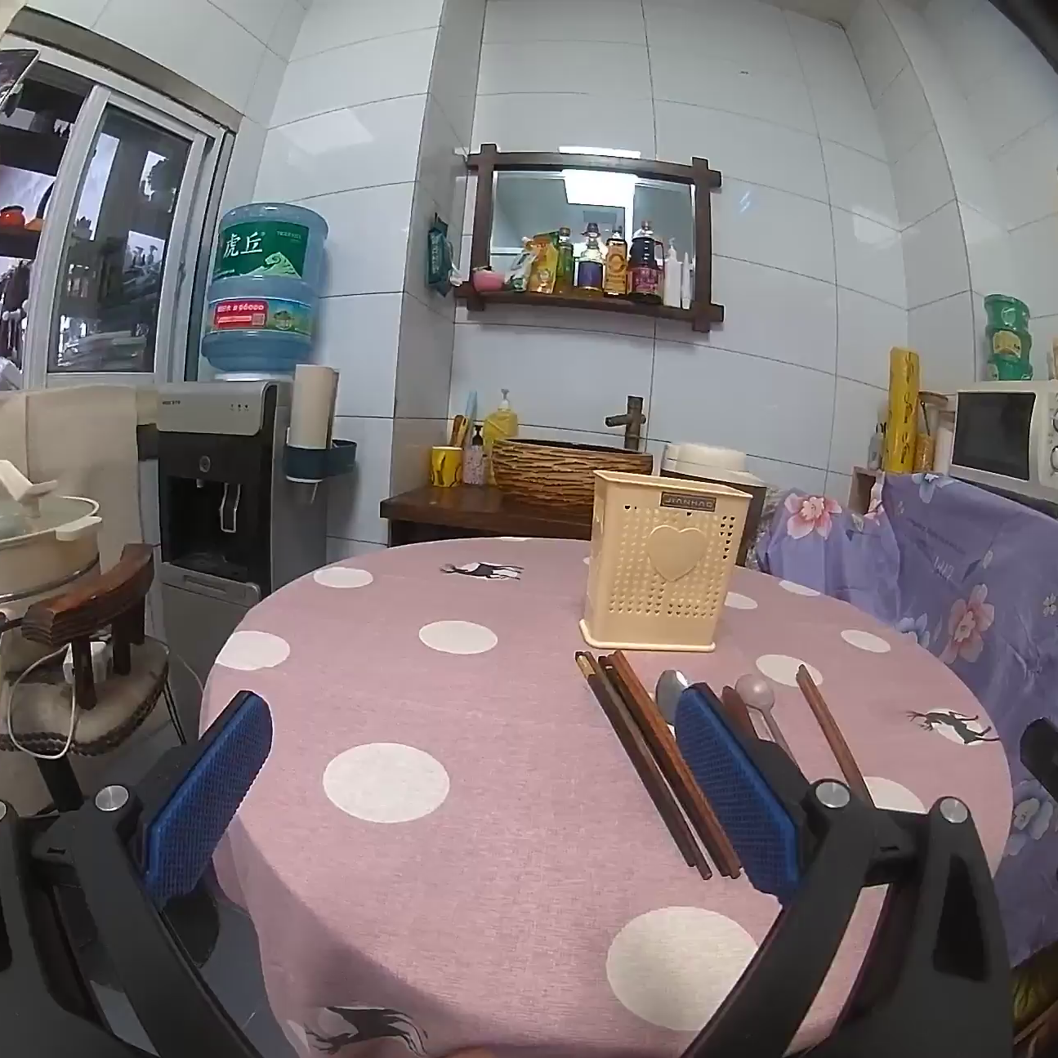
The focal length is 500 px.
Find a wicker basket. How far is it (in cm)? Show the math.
Pixel: (537, 470)
Endpoints: (567, 507), (574, 443)
Size in the image = √((574 − 567)² + (507 − 443)²) = 64 px
Real size ≈ 13.4 cm
Distance from the camera = focal length × real size / size in the image = 500 × 13.4 / 64 = 104.7 cm
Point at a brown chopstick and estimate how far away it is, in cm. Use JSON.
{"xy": [600, 684], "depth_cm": 37.1}
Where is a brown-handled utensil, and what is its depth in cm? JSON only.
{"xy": [814, 698], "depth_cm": 34.1}
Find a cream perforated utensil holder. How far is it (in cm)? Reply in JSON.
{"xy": [664, 540], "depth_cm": 41.3}
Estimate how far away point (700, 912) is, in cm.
16.6
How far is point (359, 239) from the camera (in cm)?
101.5
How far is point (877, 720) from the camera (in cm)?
30.4
